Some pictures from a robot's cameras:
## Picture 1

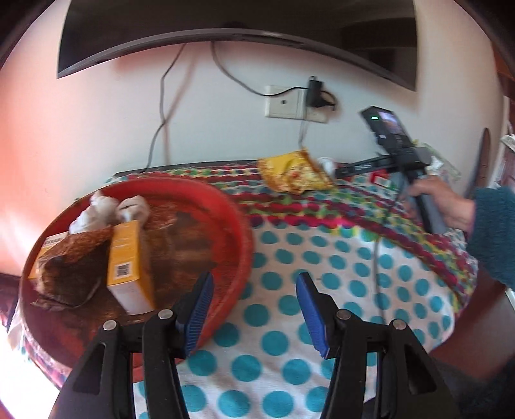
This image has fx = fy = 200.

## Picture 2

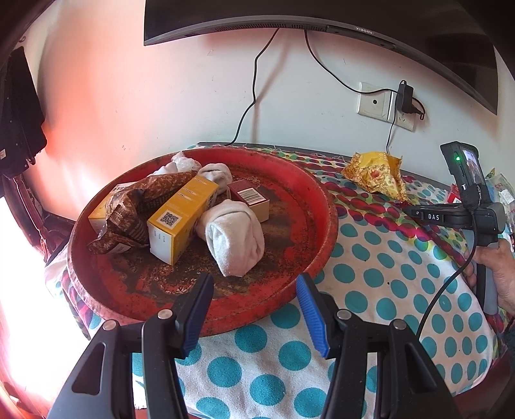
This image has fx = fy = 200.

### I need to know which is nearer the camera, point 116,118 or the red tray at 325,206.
the red tray at 325,206

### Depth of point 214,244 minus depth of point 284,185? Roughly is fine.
-16 centimeters

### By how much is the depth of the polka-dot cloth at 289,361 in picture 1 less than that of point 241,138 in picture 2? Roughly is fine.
37 centimeters

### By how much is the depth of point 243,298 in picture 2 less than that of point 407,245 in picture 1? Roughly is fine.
10 centimeters

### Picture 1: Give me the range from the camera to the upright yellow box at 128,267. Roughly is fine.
14 centimeters

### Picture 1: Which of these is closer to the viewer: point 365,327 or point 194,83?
point 365,327

